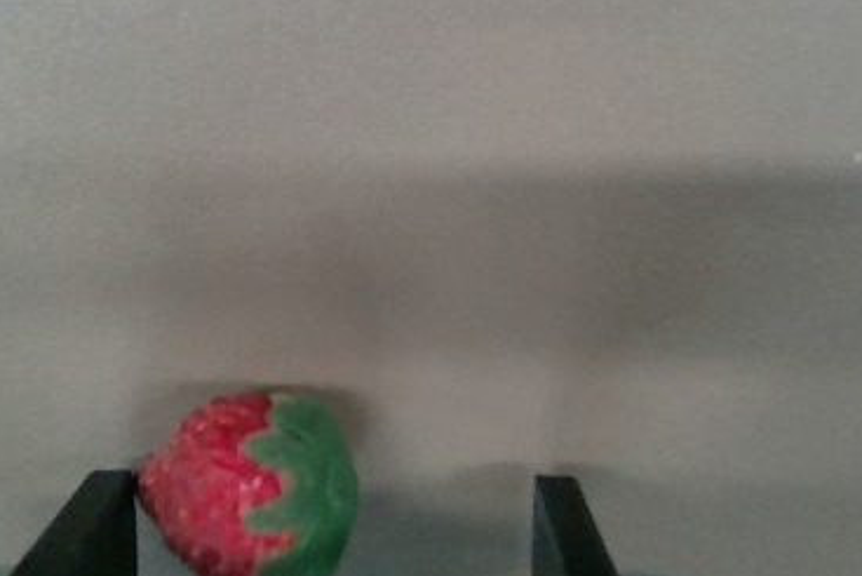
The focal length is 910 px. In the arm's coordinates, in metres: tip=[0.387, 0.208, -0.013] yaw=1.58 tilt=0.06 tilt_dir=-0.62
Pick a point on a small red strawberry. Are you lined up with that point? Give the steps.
Small red strawberry: at (250, 485)
Spot straight below the gripper: (340, 513)
Gap right in the image: about -0.011 m
Gap up in the image: about 0.020 m
Image right, in the arm's axes = (cos(yaw), sin(yaw)) = (cos(1.58), sin(1.58)) = (-0.009, 1.000)
Image up, in the arm's axes = (-sin(yaw), cos(yaw)) = (-1.000, -0.009)
Move = gap right * image right + gap up * image up = -0.011 * (-0.009, 1.000) + 0.020 * (-1.000, -0.009) = (-0.020, -0.011) m
Target = tip + move = (0.387, 0.208) + (-0.020, -0.011) = (0.367, 0.197) m
Distance to move = sqrt((-0.020)^2 + (-0.011)^2) = 0.023 m
Lined up (within 0.02 m)? 0.023 >= 0.02, so no
